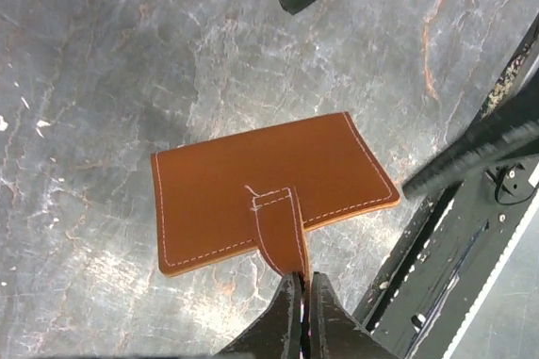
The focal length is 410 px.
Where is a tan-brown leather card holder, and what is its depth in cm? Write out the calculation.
Position in the image: (296, 170)
Endpoints: (158, 227), (388, 178)
Apparent size = sqrt((388 - 158)**2 + (227 - 178)**2) = 235 px
Real size ~ 10.3 cm
Distance = focal length * real size / apparent size = 410 * 10.3 / 235 = 18.0 cm
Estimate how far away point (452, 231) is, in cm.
48.2
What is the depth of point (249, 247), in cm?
16.7
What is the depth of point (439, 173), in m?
0.122
